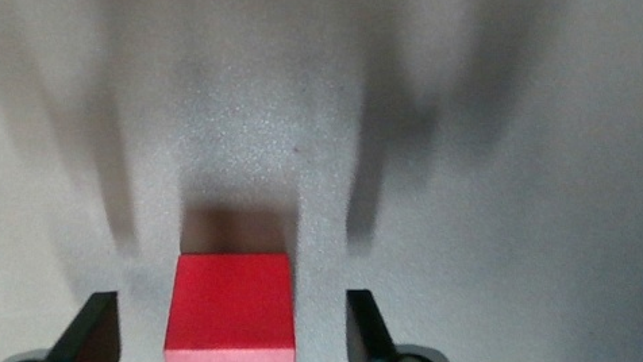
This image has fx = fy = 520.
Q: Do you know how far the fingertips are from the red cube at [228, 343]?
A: 2.9 centimeters
